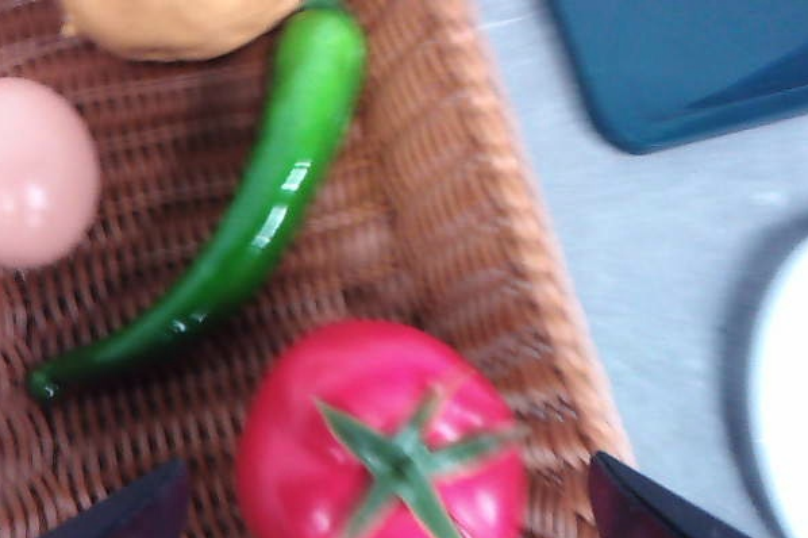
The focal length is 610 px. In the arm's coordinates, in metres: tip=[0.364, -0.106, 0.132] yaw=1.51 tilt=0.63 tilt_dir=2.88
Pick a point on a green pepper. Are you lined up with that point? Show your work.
Green pepper: pixel (319, 61)
Where the gripper would land, going straight down: (381, 474)
Error right in the picture ≈ -0.017 m
Error up in the picture ≈ 0.135 m
Picture right, in the arm's axes = (cos(yaw), sin(yaw)) = (cos(1.51), sin(1.51)) = (0.061, 0.998)
Picture up, in the arm's axes = (-sin(yaw), cos(yaw)) = (-0.998, 0.061)
Move = error right × picture right + error up × picture up = -0.017 × (0.061, 0.998) + 0.135 × (-0.998, 0.061) = (-0.136, -0.009) m
New position = tip + move = (0.364, -0.106) + (-0.136, -0.009) = (0.228, -0.115) m
Distance to move = √((-0.136)² + (-0.009)²) = 0.136 m
Lined up (within 0.02 m)? 0.136 ≥ 0.02, so no
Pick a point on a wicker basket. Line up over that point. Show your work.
Wicker basket: pixel (427, 235)
Where the gripper would land, going straight down: (381, 474)
Error right in the picture ≈ 0.023 m
Error up in the picture ≈ 0.083 m
Picture right, in the arm's axes = (cos(yaw), sin(yaw)) = (cos(1.51), sin(1.51)) = (0.061, 0.998)
Picture up, in the arm's axes = (-sin(yaw), cos(yaw)) = (-0.998, 0.061)
Move = error right × picture right + error up × picture up = 0.023 × (0.061, 0.998) + 0.083 × (-0.998, 0.061) = (-0.081, 0.028) m
New position = tip + move = (0.364, -0.106) + (-0.081, 0.028) = (0.283, -0.078) m
Distance to move = √((-0.081)² + 0.028²) = 0.086 m
Lined up to begin with (within 0.02 m)? 0.086 ≥ 0.02, so no
